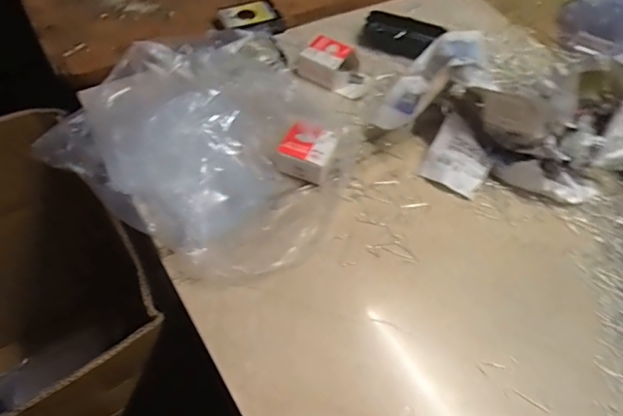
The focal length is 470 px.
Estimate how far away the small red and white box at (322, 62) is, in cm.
58.7
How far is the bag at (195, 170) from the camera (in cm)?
49.8
